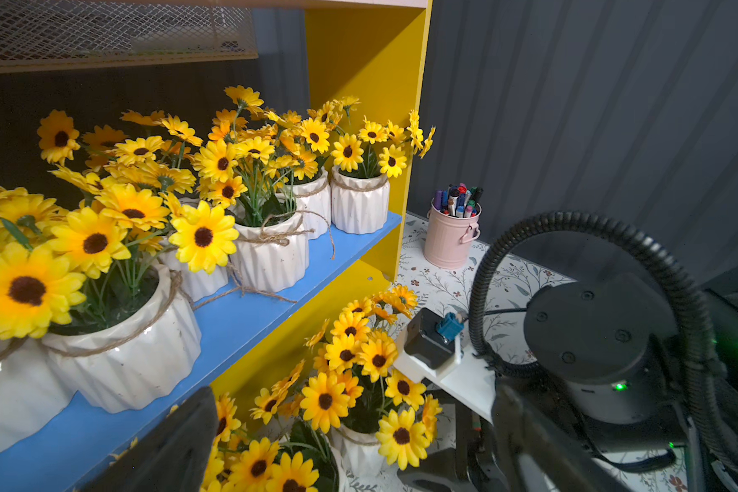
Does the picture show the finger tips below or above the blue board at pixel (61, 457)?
Above.

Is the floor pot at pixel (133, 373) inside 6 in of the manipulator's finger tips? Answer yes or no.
No.

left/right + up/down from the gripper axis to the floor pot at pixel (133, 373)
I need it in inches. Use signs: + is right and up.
(-6.4, -3.4)

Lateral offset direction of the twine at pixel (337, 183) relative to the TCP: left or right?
left

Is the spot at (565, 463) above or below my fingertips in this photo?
Below.

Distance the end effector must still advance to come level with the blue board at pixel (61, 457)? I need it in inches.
2.0

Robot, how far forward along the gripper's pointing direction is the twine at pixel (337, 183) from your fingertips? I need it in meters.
0.322

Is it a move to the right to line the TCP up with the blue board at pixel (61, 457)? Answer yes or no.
No.

